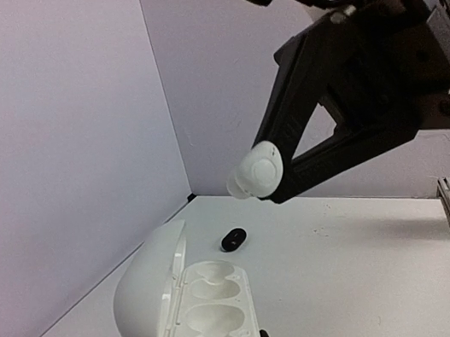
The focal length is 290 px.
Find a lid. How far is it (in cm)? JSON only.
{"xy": [143, 297], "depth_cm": 6.8}
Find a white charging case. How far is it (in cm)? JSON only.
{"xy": [190, 316], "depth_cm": 7.5}
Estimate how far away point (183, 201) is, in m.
0.94
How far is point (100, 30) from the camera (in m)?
0.61
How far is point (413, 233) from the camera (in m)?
0.48
